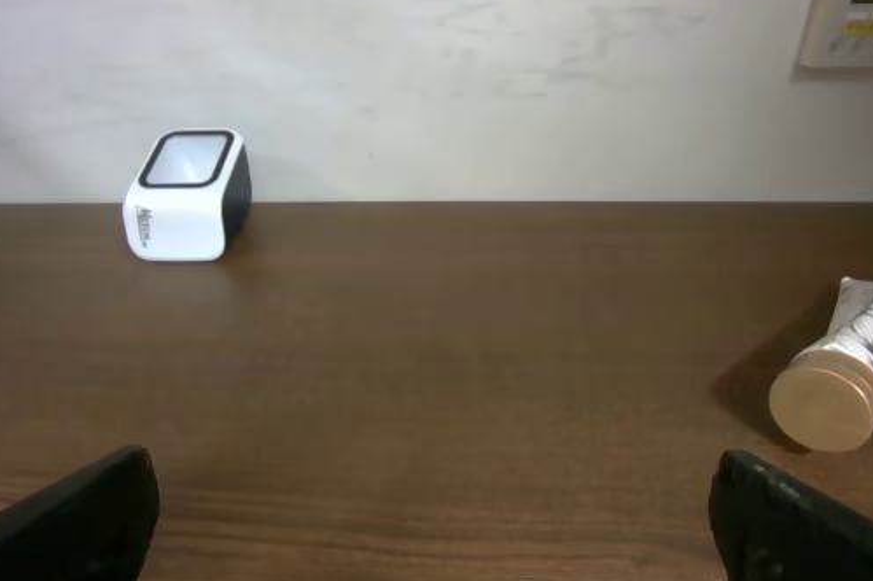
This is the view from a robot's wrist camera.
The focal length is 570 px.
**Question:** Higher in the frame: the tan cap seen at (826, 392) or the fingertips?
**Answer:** The tan cap seen at (826, 392).

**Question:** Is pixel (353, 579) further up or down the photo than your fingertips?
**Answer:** Down.

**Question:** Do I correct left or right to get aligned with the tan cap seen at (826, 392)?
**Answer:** Right.

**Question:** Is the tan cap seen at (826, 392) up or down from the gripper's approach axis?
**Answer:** Down.

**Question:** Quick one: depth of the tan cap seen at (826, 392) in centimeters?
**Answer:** 29.0cm.

